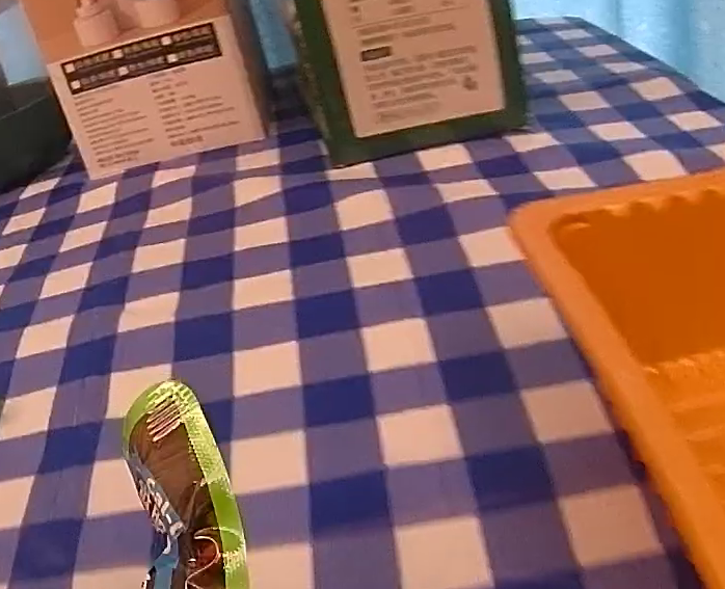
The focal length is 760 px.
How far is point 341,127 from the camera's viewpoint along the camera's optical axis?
1.507 feet

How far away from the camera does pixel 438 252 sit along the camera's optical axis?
374 millimetres

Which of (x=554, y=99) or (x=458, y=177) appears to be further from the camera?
(x=554, y=99)

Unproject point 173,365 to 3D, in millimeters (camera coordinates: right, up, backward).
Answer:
(-83, -31, -336)

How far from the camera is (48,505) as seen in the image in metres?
0.274

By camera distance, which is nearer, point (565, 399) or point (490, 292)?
point (565, 399)

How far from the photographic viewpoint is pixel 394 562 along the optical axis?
0.235 meters

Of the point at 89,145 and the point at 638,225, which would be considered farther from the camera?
the point at 89,145

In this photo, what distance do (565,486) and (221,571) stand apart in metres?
0.152

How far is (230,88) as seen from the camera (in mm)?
516

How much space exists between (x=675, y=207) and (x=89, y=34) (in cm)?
39.0

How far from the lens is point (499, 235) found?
1.238ft

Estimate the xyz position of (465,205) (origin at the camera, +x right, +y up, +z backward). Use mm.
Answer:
(54, 47, -404)

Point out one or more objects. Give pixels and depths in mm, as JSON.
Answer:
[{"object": "orange bin", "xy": [717, 353], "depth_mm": 290}, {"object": "green-edged snack bag", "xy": [192, 561], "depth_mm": 135}]

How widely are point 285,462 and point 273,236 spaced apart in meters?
0.163

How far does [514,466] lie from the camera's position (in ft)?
0.857

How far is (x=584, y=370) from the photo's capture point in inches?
11.68

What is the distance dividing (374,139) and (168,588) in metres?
0.366
